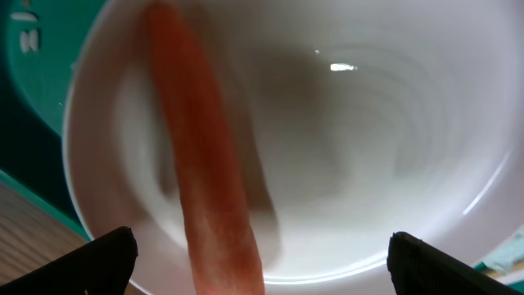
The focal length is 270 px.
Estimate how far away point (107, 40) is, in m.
0.069
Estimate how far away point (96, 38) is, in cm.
6.5
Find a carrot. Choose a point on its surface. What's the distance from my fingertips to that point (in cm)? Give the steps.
Where the fingertips would meet: pixel (260, 242), depth ~ 9.5 cm
Carrot: pixel (226, 265), depth ~ 10.0 cm
Forward = object depth - fingertip depth = 10.0 - 9.5 = 0.5 cm
Right of the fingertips ~ -1.3 cm
Down from the fingertips ~ 1.0 cm
Distance = sqrt(forward**2 + right**2 + down**2) = sqrt(0.5**2 + (-1.3)**2 + 1.0**2) = 1.7 cm
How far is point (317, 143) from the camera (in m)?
0.109
